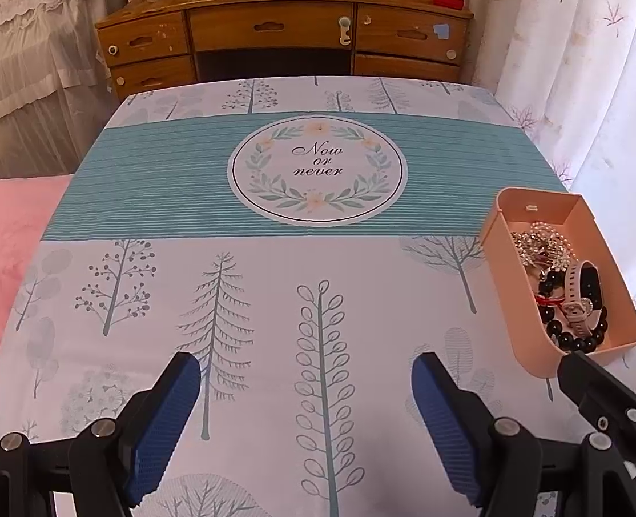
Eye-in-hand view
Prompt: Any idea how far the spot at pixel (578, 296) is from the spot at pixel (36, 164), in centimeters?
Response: 166.9 centimeters.

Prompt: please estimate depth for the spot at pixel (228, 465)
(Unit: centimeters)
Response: 19.8 centimeters.

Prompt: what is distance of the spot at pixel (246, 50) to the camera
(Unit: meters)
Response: 0.902 meters.

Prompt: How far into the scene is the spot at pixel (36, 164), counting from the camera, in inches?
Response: 42.1 inches.

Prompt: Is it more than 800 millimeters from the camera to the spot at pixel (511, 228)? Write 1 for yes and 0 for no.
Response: 0

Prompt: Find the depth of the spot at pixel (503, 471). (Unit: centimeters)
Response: 5.7 centimeters.

